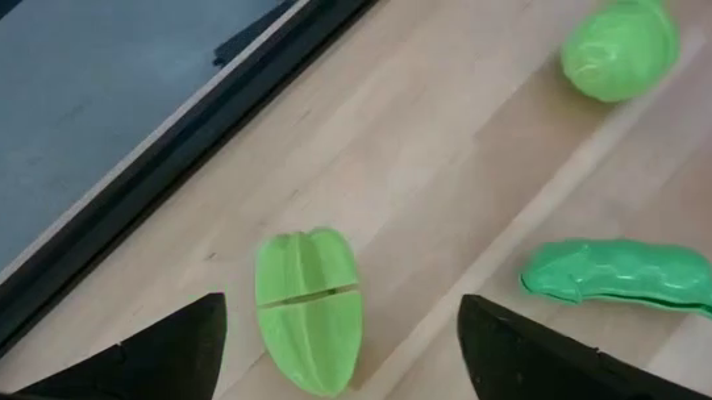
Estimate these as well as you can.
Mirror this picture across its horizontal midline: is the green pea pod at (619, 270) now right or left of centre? Right
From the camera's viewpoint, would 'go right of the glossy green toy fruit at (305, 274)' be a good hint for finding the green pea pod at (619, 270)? Yes
